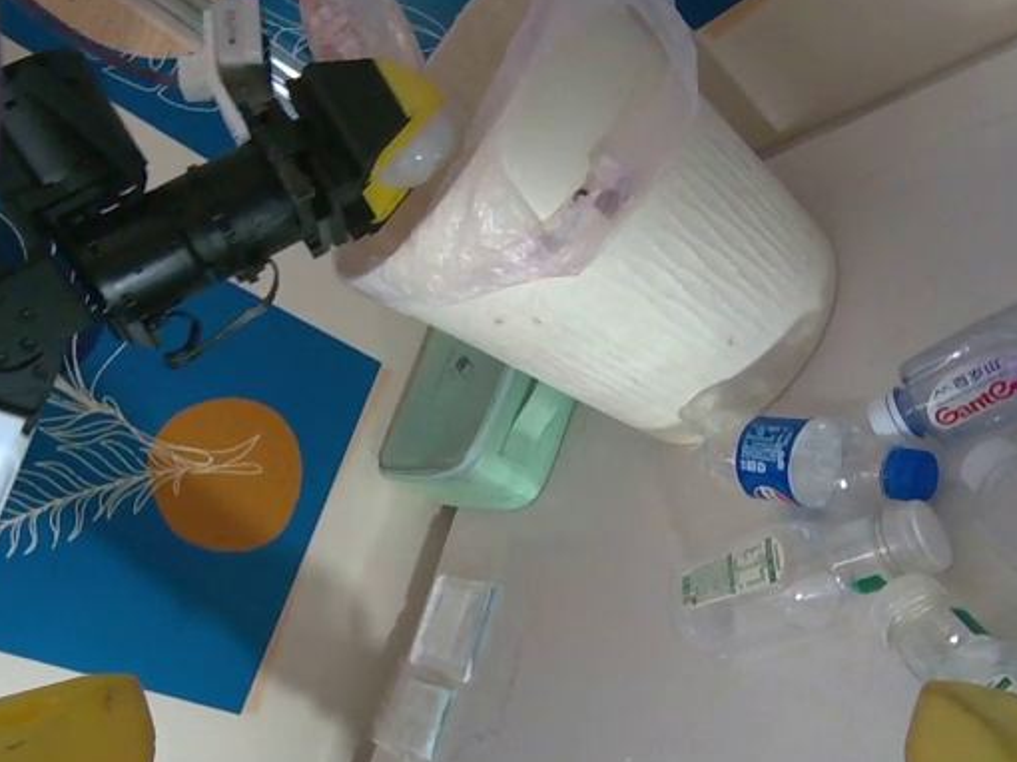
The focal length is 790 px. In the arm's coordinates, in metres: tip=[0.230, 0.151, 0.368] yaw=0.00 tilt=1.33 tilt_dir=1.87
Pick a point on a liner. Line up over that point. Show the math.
Liner: at (573, 146)
Going straight down, the gripper lands: right of the image
Error right in the image ≈ -0.078 m
Error up in the image ≈ 0.365 m
Image right, in the arm's axes = (cos(yaw), sin(yaw)) = (cos(0.00), sin(0.00)) = (1.000, 0.000)
Image up, in the arm's axes = (-sin(yaw), cos(yaw)) = (0.000, 1.000)
Move = error right * image right + error up * image up = -0.078 * (1.000, 0.000) + 0.365 * (0.000, 1.000) = (-0.078, 0.365) m
Target = tip + move = (0.230, 0.151) + (-0.078, 0.365) = (0.152, 0.516) m
Distance to move = sqrt((-0.078)^2 + 0.365^2) = 0.373 m
Lined up before moving (within 0.02 m)? 0.373 >= 0.02, so no
